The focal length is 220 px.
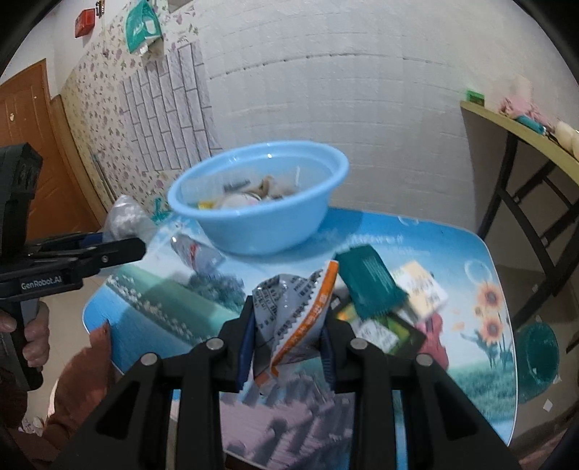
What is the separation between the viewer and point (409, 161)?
0.631 meters

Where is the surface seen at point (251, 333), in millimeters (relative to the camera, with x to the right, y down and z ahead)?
(-16, 40, 92)

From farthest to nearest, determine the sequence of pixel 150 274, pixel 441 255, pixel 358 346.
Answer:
pixel 150 274 → pixel 441 255 → pixel 358 346

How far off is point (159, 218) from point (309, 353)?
1258 millimetres

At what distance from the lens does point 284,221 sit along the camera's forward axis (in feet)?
0.778

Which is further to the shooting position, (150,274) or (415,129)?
(415,129)

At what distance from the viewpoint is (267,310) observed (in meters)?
0.102

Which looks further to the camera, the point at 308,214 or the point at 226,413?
the point at 308,214

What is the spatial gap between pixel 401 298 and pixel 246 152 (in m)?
0.353

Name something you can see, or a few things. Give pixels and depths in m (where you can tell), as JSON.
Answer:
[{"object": "teal packet", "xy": [369, 282], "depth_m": 0.194}, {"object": "crumpled grey-and-orange wrapper", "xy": [293, 318], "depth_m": 0.092}, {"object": "clear bottle", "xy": [197, 253]}]

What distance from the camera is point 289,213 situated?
0.755ft

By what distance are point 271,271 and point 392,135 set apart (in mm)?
620

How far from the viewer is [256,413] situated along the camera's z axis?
14.2 centimetres

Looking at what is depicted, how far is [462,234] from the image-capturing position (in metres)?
0.272

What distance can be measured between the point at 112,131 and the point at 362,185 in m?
1.453

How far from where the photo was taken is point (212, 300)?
241 millimetres

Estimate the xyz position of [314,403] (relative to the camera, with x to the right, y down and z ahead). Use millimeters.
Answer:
(22, 129, 145)

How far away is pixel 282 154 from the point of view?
38.3 centimetres
